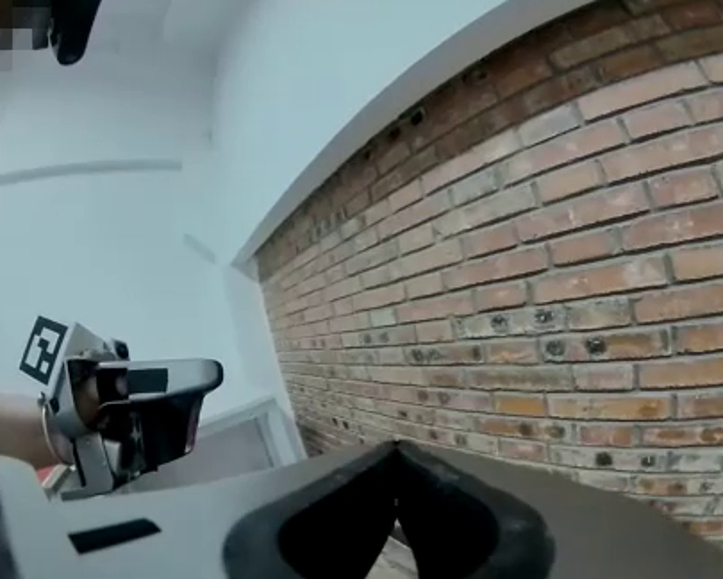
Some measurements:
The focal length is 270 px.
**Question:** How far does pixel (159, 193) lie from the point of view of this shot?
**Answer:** Somewhere near 141.1 cm.

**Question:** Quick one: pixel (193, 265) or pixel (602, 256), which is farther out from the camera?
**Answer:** Pixel (193, 265).

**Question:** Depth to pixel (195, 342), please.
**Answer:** About 136.0 cm.

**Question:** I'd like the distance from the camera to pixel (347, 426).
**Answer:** Maybe 103.9 cm.

